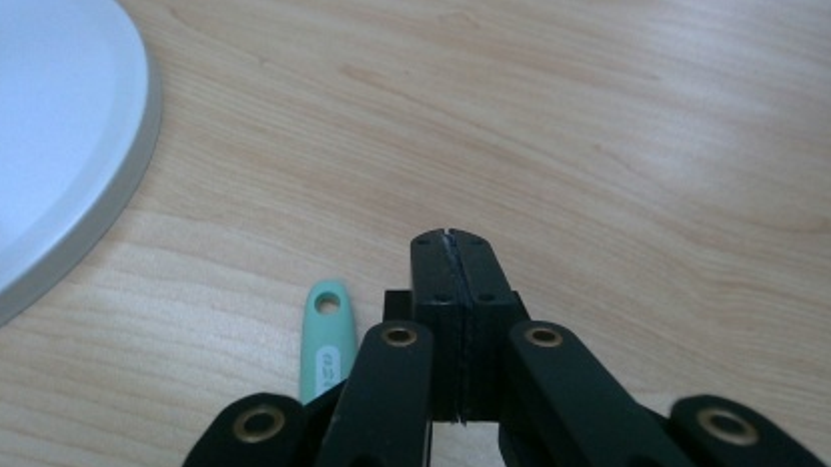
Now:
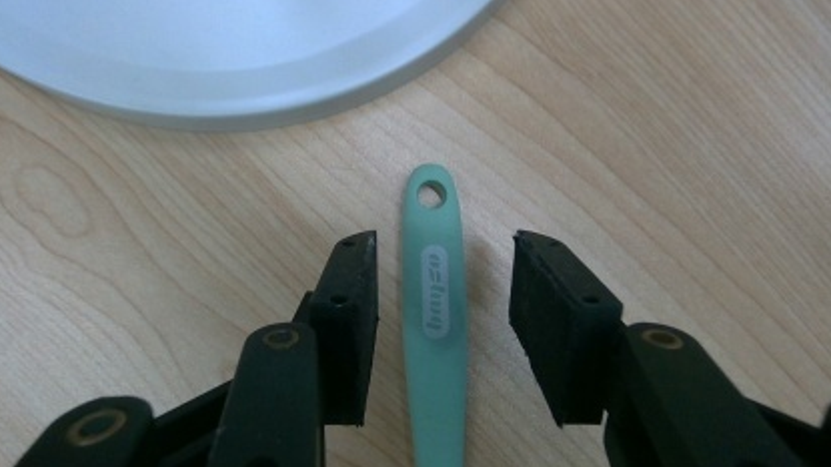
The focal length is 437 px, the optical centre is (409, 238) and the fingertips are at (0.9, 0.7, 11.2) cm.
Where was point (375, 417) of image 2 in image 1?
out of view
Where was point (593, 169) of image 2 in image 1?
[246, 282]
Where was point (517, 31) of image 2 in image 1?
[149, 210]
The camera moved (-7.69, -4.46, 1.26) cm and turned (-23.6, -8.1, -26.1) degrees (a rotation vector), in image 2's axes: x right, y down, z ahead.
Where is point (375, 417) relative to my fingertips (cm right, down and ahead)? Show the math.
Same point in image 1: out of view, so can't triangulate
Estimated depth: about 12.3 cm
Right of the camera = (x - centre x) * depth / focal length = (375 - 409) * 12.3 / 437 = -1.0 cm
Down from the camera = (y - centre y) * depth / focal length = (417 - 238) * 12.3 / 437 = 5.0 cm
Offset = (right, down, depth) - fingertips = (-1.0, 5.0, 12.3) - (0.9, 0.7, 11.2) = (-1.9, 4.3, 1.1) cm
Between the fingers? no
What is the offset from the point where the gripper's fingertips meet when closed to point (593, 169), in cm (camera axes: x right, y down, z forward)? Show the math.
Same point in image 1: (246, 282)
Lens distortion: small
Without the rotation = (246, 282) rotated by (23.6, 8.1, 26.1) degrees = (342, 38)
Disparity in x = 342 - 593 = -251 px
Pixels from centre = 342 - 409 = -67 px
Depth = (focal length * move right - pixels from centre * move ahead) / disparity = (437 * (-7.69) - (-67) * 1.26) / (-251) = (-3360.53 - (-84.42)) / (-251) = -3276.11 / (-251) = 13.1 cm
Right of the camera = (x - centre x) * depth / focal length = (593 - 409) * 13.1 / 437 = 5.5 cm
Down from the camera = (y - centre y) * depth / focal length = (169 - 238) * 13.1 / 437 = -2.1 cm
Offset = (right, down, depth) - fingertips = (5.5, -2.1, 13.1) - (0.9, 0.7, 11.2) = (4.6, -2.8, 1.9) cm
Between the fingers? no
